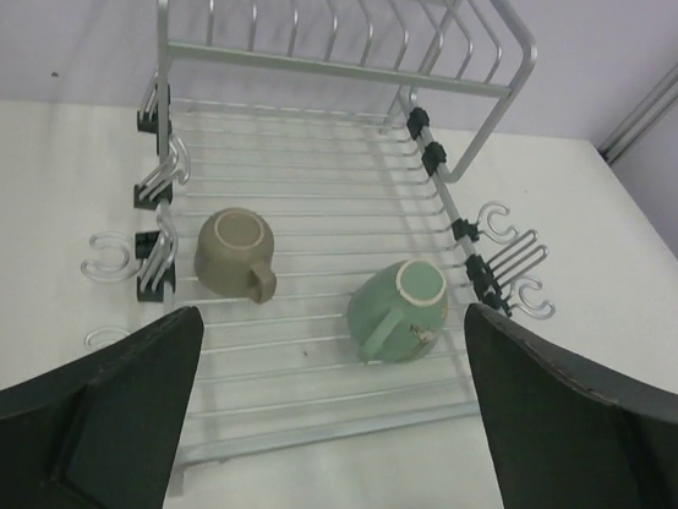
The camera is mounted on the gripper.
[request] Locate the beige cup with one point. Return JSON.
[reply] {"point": [236, 250]}
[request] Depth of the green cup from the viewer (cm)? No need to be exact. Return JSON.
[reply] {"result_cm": 38}
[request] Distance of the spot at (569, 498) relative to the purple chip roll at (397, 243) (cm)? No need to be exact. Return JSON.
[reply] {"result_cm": null}
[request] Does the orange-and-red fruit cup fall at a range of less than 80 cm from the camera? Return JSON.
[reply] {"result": null}
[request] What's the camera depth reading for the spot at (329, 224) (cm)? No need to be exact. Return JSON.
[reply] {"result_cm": 55}
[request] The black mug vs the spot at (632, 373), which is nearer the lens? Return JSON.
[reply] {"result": null}
